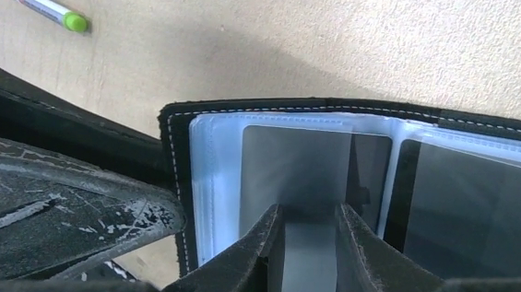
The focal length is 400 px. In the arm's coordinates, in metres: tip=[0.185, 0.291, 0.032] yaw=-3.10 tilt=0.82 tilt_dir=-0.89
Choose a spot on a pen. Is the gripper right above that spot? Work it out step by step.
Pen: pixel (33, 0)
Going straight down, the gripper lands at: (311, 210)
Offset right in the image ≈ -0.201 m
Offset up in the image ≈ 0.090 m
Image right, in the arm's axes = (cos(yaw), sin(yaw)) = (cos(-3.10), sin(-3.10)) = (-0.999, -0.042)
Image up, in the arm's axes = (-sin(yaw), cos(yaw)) = (0.042, -0.999)
Move = offset right × image right + offset up × image up = -0.201 × (-0.999, -0.042) + 0.090 × (0.042, -0.999) = (0.205, -0.081) m
Goal = tip + move = (0.185, 0.291) + (0.205, -0.081) = (0.390, 0.210) m
Length of the move = √(0.205² + (-0.081)²) = 0.220 m
Lined up (within 0.02 m)? 0.220 ≥ 0.02, so no
